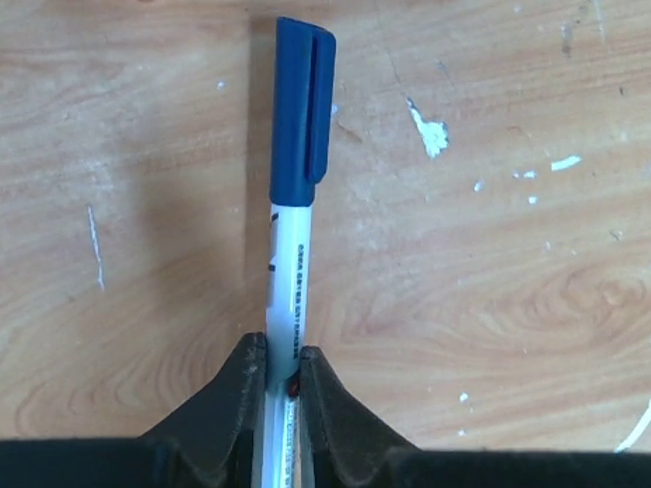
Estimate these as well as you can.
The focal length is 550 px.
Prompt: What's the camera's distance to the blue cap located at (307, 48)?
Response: Approx. 0.120 metres

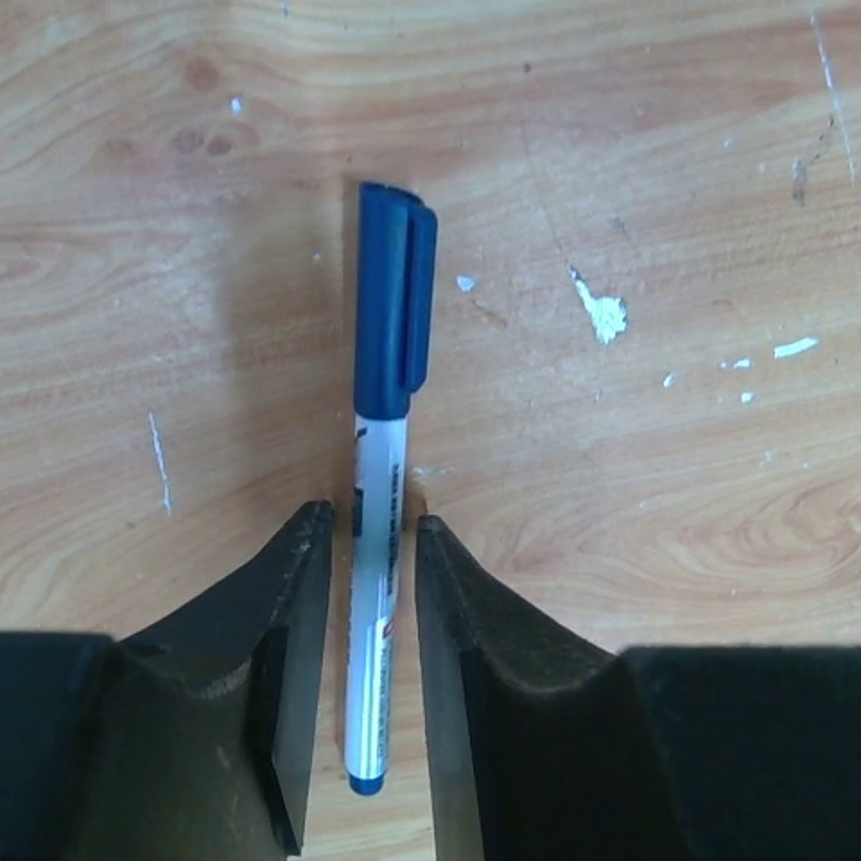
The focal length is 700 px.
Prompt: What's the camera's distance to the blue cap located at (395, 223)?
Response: Approx. 0.121 metres

